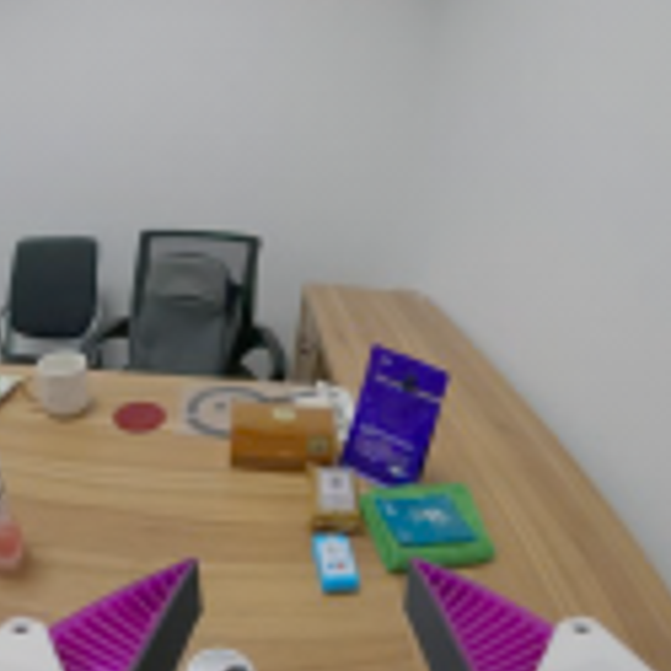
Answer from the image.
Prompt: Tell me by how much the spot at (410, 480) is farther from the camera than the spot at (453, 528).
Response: 0.10m

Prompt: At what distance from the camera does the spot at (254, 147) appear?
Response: 1.77m

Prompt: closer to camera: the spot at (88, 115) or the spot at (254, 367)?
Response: the spot at (88, 115)

